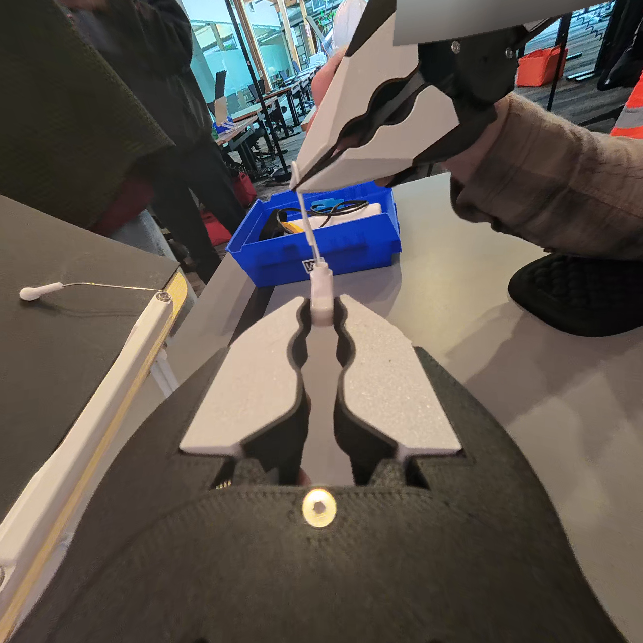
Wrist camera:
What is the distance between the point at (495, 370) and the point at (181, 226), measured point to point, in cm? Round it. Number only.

140

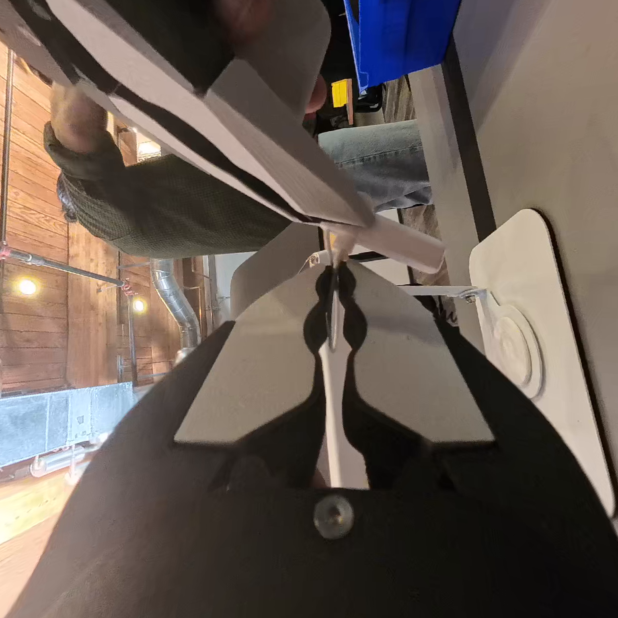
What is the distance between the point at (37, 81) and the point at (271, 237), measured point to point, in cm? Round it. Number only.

368

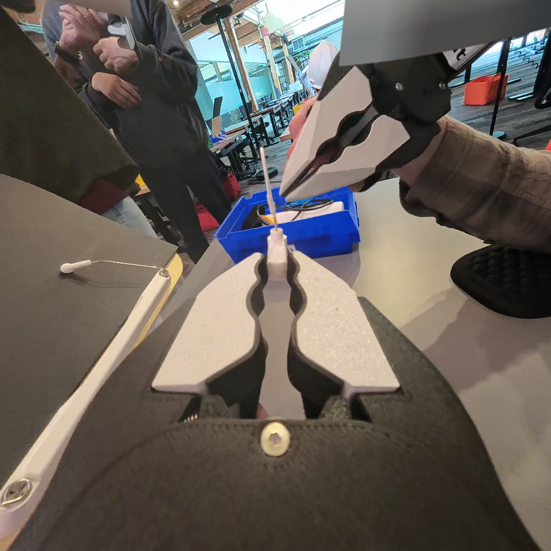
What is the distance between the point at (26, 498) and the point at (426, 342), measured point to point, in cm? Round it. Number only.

37

